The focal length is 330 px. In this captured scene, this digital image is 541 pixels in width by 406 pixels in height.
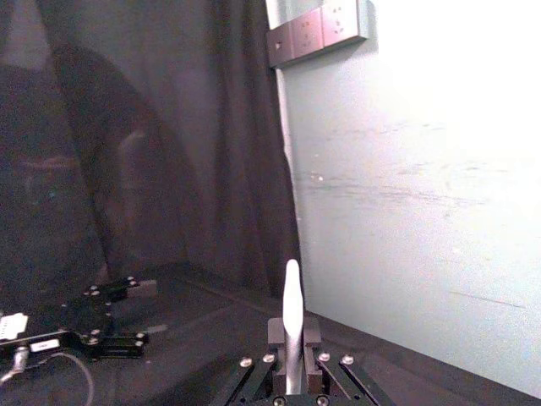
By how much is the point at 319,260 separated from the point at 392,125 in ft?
1.339

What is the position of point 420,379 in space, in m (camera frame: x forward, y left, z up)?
(0.371, -0.169, -0.197)

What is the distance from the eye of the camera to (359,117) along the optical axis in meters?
0.752

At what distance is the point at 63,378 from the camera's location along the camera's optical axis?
0.435 m

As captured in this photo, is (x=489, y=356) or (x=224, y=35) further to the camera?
(x=224, y=35)

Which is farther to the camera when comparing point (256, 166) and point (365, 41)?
point (256, 166)

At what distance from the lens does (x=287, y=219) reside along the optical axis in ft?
2.978

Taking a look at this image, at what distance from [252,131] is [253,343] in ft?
1.847

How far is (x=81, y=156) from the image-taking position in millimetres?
731

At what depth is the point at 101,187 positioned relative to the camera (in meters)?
0.766

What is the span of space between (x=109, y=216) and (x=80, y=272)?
0.468 ft

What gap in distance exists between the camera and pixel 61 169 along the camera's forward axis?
71.1 centimetres

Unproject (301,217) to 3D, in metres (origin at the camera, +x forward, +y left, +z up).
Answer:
(0.944, -0.089, -0.040)

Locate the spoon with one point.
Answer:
(293, 305)

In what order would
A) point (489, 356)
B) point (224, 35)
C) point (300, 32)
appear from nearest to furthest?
point (489, 356) < point (300, 32) < point (224, 35)

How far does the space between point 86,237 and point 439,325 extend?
807mm

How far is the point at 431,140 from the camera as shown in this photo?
2.134 ft

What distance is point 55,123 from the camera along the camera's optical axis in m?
0.692
